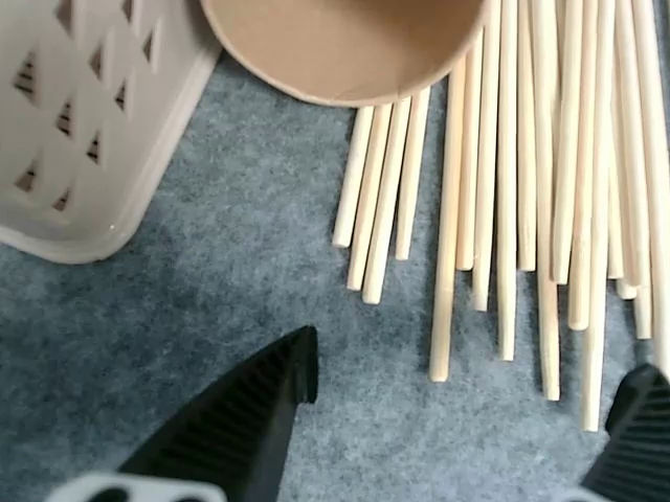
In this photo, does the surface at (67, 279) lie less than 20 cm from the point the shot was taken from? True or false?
True
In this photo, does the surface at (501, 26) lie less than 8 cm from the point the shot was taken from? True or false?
False
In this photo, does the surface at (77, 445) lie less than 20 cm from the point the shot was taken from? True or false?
True
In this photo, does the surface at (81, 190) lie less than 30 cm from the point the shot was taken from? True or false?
True
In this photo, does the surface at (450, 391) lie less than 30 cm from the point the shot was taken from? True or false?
True
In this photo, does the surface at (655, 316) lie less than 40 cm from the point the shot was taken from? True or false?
True
